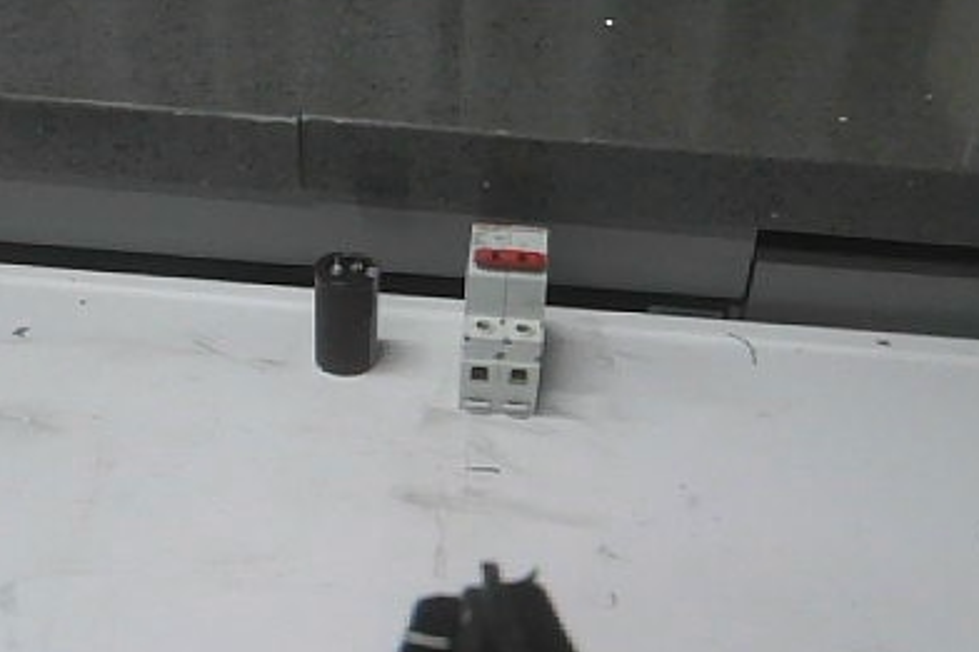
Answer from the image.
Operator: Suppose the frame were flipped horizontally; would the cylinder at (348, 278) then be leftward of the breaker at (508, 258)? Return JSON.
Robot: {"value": "no"}
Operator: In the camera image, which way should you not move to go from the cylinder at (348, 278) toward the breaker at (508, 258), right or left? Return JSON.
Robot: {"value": "left"}
